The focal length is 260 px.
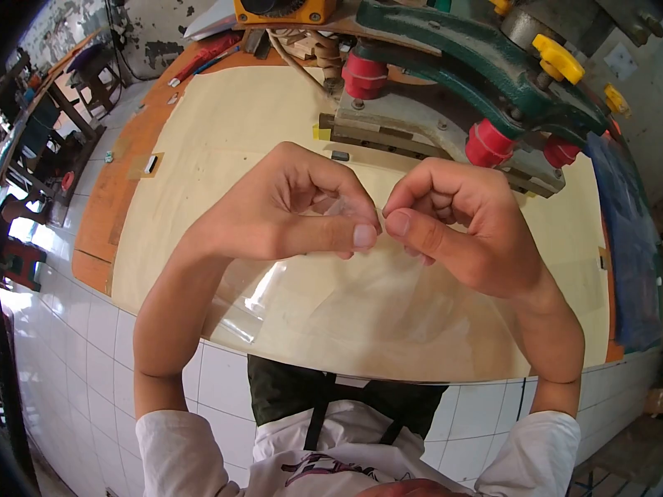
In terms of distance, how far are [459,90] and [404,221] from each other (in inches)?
4.50

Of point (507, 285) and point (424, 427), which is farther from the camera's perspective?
point (424, 427)

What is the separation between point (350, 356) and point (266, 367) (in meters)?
0.297

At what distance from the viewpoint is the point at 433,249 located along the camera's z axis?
0.436 ft

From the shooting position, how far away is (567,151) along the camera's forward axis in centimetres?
16.5

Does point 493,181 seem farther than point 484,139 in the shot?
No

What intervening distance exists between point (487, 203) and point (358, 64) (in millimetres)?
146

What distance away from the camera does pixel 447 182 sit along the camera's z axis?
0.131 m

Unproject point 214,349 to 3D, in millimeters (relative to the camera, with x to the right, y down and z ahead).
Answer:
(-569, 479, 1075)

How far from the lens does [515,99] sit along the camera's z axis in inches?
4.36

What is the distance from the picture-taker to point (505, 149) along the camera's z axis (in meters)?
0.153

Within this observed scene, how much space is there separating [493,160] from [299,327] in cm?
24.8

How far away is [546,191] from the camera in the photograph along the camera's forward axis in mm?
216

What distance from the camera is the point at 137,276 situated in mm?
278

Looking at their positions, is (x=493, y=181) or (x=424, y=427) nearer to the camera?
(x=493, y=181)

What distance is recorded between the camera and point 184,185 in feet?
1.040

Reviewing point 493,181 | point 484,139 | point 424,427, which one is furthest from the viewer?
point 424,427

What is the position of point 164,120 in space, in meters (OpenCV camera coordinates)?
(-0.315, -0.237, 0.357)

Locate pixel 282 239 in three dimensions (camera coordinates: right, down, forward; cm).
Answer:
(-2.6, -0.5, 13.3)

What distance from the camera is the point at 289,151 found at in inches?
5.69

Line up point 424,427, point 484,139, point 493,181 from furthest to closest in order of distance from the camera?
point 424,427 > point 484,139 > point 493,181

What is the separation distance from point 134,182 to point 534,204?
0.672m

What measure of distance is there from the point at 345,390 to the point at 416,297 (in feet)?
1.223
